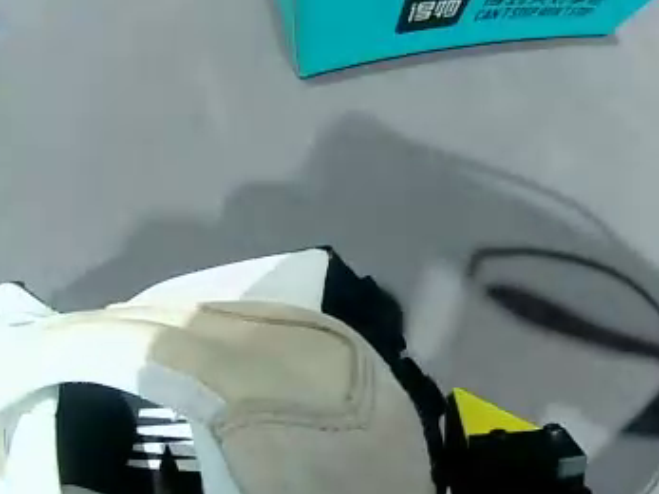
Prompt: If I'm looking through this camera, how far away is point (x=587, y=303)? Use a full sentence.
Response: From where the picture was taken, point (x=587, y=303) is about 31.0 centimetres away.

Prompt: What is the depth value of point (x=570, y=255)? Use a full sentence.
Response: Along the camera's viewing axis, point (x=570, y=255) is 31.4 centimetres out.

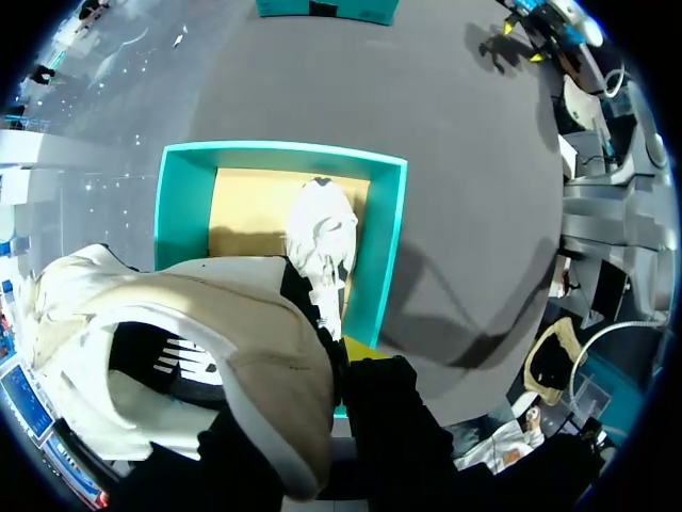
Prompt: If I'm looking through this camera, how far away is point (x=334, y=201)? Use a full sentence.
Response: From where the picture was taken, point (x=334, y=201) is about 29.9 centimetres away.

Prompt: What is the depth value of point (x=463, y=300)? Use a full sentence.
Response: Along the camera's viewing axis, point (x=463, y=300) is 41.4 centimetres out.

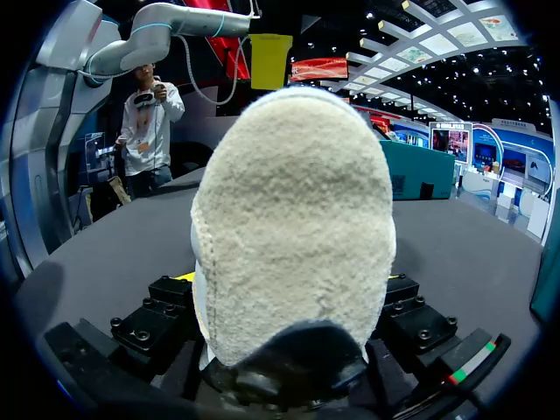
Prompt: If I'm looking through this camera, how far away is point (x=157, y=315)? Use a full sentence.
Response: From where the picture was taken, point (x=157, y=315) is about 5.3 centimetres away.

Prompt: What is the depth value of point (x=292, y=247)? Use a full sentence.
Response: Along the camera's viewing axis, point (x=292, y=247) is 4.6 centimetres out.

